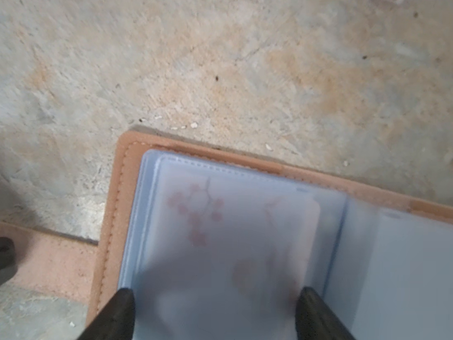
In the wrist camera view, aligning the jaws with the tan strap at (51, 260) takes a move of 0.062 meters left and 0.003 meters up.
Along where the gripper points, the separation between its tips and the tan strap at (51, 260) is 0.013 meters.
